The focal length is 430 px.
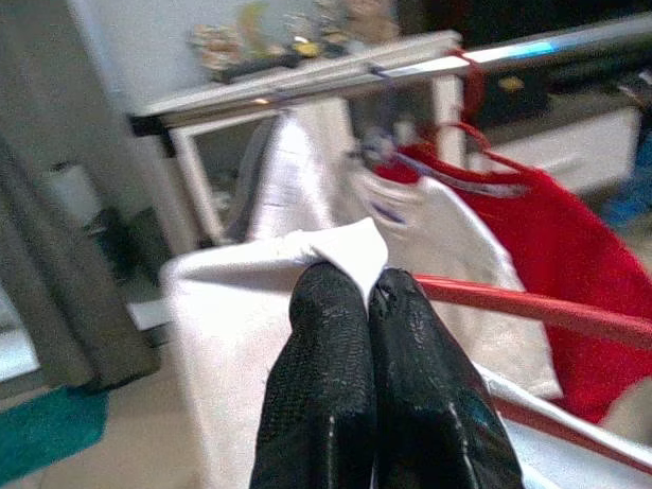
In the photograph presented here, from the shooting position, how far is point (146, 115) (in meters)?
0.511

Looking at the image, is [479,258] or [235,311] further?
[479,258]

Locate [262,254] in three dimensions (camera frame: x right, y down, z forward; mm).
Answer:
(-16, 3, 109)

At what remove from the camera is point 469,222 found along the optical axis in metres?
0.390

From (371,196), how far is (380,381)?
0.483 meters

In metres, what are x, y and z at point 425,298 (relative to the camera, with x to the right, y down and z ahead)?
(0.019, 0.010, 0.082)

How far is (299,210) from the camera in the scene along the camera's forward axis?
434mm

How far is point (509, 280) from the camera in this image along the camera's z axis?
36.9 cm

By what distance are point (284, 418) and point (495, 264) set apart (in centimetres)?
35.0

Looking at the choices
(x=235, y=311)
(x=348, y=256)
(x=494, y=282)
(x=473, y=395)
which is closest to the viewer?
(x=473, y=395)

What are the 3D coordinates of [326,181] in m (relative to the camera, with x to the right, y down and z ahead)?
(0.000, -0.065, 0.453)

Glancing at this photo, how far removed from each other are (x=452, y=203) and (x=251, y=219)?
224mm

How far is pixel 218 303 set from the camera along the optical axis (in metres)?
0.123

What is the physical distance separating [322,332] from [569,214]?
0.397 m

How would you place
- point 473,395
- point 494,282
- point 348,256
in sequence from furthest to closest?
point 494,282, point 348,256, point 473,395

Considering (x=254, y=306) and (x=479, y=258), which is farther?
(x=479, y=258)

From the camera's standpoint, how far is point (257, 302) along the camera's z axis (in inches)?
4.71

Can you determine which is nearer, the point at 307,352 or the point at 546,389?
the point at 307,352

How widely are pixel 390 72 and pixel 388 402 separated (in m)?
0.422

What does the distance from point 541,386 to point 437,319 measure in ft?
1.324

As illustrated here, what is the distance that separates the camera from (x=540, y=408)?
0.131 meters

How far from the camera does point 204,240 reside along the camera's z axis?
1.869 ft

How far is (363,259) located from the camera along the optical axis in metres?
0.089
